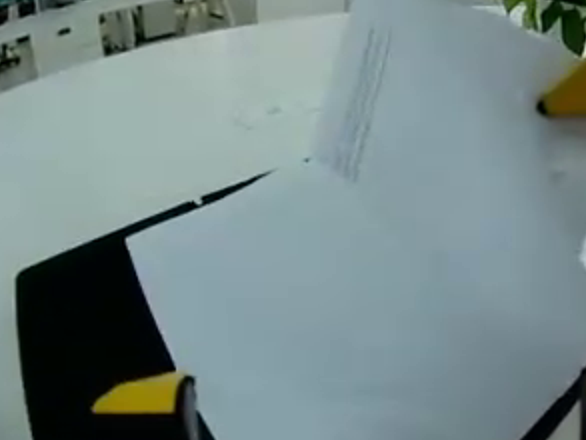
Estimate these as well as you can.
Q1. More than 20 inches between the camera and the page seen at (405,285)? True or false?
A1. False.

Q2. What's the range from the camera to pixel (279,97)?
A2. Approximately 22.3 inches.

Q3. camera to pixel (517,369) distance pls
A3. Approximately 7.9 inches.

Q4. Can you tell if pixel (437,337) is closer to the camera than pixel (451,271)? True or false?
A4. True.

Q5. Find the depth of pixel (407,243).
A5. Approximately 11.7 inches.

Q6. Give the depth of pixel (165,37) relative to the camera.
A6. Approximately 177.9 inches.

